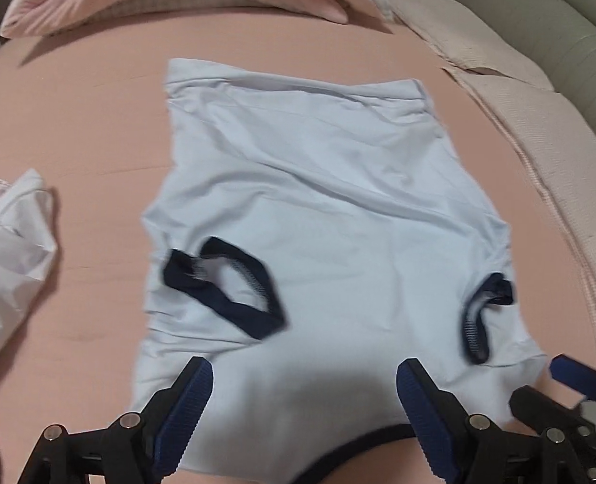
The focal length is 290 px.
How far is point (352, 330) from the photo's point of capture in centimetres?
19.4

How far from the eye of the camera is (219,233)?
8.79 inches

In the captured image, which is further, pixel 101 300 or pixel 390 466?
pixel 101 300

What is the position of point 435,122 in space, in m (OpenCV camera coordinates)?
(0.178, -0.163, 0.337)

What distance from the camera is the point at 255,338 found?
17.8 cm

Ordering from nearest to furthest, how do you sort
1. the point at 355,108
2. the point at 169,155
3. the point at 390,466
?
the point at 390,466, the point at 169,155, the point at 355,108

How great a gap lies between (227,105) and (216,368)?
256mm

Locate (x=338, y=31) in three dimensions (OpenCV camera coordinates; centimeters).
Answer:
(7.8, -43.3, 48.1)

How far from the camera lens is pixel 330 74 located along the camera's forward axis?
386 mm

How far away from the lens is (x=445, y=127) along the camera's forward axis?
351 mm

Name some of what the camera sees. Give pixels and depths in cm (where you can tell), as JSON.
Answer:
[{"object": "beige blanket", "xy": [569, 170]}, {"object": "pale blue T-shirt", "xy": [321, 184], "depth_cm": 26.5}, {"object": "navy neckline", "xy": [346, 447], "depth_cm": 16.5}, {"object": "pink bed", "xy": [68, 122]}]

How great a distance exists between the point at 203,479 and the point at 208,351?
102mm

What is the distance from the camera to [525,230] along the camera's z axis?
1.024 feet

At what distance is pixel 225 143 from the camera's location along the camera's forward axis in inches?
9.86

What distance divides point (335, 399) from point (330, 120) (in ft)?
0.924

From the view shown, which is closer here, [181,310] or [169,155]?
[181,310]

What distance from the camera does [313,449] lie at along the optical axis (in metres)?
0.159

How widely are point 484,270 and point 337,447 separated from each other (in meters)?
0.186
